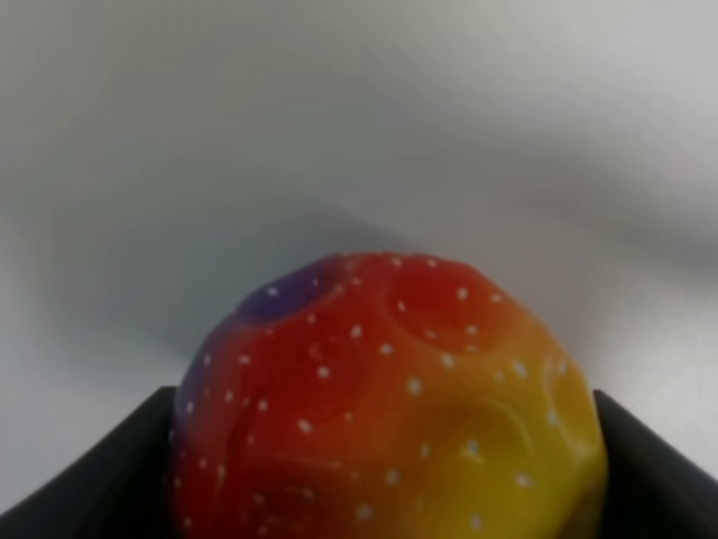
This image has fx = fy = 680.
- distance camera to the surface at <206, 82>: 11.9 cm
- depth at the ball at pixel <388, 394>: 8.0 cm
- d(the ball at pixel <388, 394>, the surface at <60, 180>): 7.8 cm
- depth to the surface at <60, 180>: 12.4 cm
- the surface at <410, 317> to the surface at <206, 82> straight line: 6.0 cm
